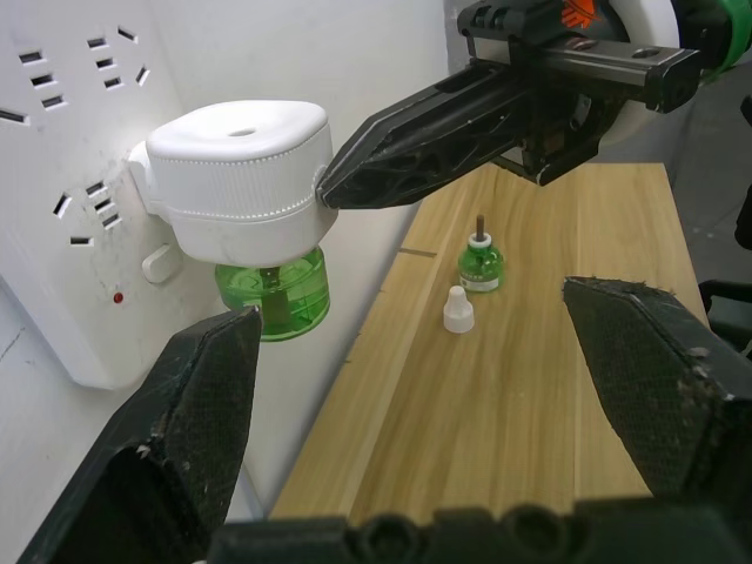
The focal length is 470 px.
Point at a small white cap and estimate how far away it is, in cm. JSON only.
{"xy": [458, 310], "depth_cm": 40.5}
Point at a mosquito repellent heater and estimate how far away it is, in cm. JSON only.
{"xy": [241, 159], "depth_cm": 13.1}
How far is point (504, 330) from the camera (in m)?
0.405
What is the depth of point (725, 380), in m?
0.061
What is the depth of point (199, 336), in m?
0.081
